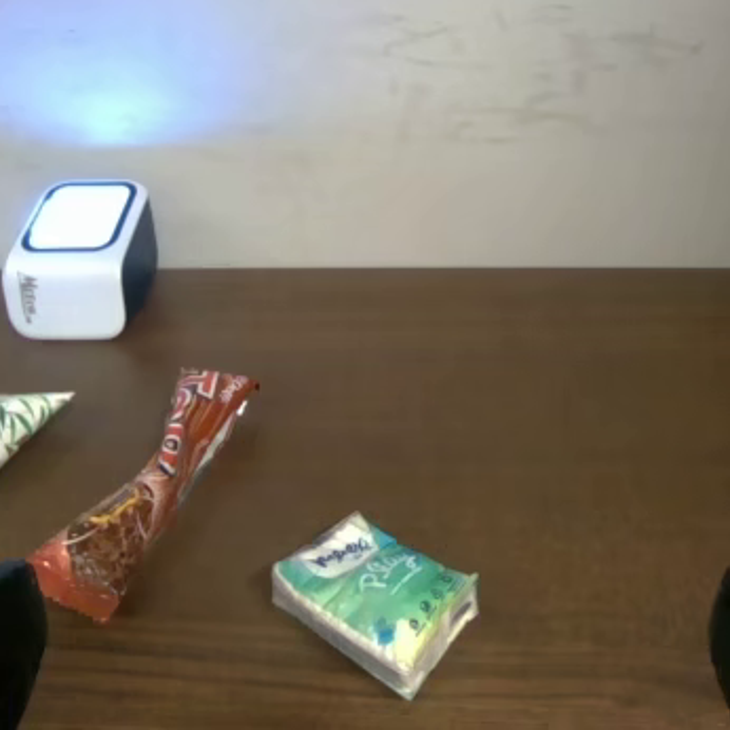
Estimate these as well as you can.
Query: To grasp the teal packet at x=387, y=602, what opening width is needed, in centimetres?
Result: Around 4.9 cm
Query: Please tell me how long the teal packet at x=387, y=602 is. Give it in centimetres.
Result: Around 6.9 cm
